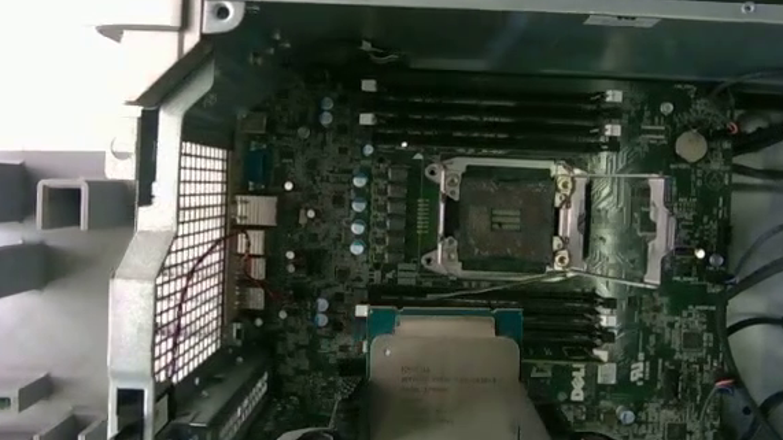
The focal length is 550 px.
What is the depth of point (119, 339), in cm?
19.1
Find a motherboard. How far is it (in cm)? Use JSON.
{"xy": [565, 200], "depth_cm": 33.6}
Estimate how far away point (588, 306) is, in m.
0.337
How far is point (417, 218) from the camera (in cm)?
34.0
